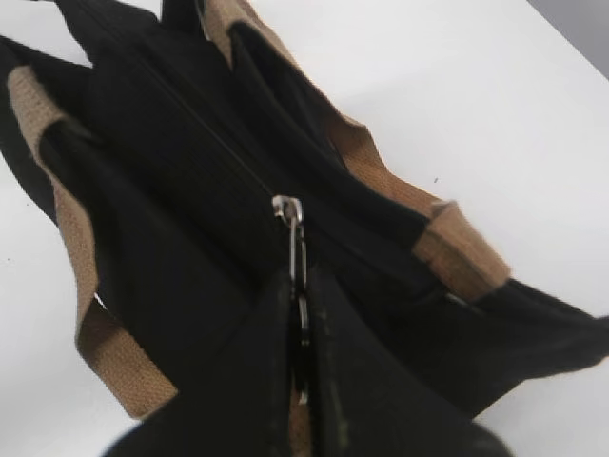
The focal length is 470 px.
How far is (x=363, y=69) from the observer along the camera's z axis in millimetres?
395

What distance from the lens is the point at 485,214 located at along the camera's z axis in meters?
0.339

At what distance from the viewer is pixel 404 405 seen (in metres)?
0.066

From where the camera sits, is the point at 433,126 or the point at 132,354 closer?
the point at 132,354

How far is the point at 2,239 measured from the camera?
1.177ft

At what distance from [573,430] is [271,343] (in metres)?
0.292

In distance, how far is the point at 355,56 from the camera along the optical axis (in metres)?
0.401

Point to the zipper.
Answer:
(203, 123)

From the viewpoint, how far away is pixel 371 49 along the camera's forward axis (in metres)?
0.402

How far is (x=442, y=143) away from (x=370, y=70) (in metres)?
0.089

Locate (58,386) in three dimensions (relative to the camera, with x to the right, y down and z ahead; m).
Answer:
(-0.168, 0.118, 0.319)

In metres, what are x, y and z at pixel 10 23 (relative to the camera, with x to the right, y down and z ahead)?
(-0.270, -0.171, 0.428)

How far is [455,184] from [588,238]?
0.316ft

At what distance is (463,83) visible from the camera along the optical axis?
1.243 feet

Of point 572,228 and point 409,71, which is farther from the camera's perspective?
point 409,71

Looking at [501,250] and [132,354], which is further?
[501,250]

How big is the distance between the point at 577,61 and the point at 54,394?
45.9 centimetres

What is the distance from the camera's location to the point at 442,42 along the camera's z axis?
39.7 cm
